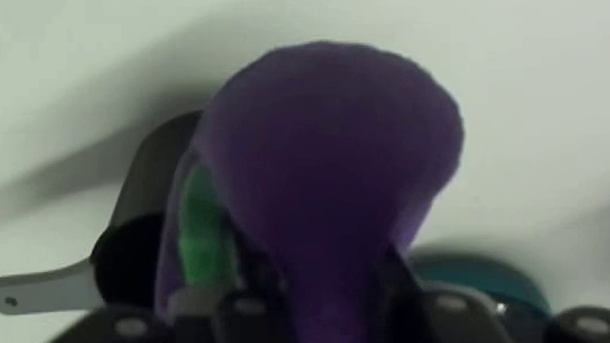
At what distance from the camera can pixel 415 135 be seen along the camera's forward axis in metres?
0.164

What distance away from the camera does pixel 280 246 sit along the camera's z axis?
5.83 inches

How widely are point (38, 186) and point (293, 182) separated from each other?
1.125 feet

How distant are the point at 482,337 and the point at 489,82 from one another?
327mm

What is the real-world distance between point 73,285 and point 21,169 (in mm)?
91

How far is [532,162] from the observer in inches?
18.36

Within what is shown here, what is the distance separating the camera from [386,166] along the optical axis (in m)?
0.159

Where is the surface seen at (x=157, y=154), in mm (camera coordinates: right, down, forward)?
(-71, -8, 400)

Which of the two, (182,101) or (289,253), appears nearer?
(289,253)

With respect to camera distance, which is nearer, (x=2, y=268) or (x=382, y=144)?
(x=382, y=144)

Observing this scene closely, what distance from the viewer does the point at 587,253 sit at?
0.501m

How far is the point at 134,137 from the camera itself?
44.6cm

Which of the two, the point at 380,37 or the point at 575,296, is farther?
the point at 575,296

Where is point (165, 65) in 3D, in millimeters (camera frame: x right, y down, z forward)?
(-71, -54, 422)

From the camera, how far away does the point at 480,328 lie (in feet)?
0.421

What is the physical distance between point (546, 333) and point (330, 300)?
35 millimetres

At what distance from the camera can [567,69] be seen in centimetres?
43.7
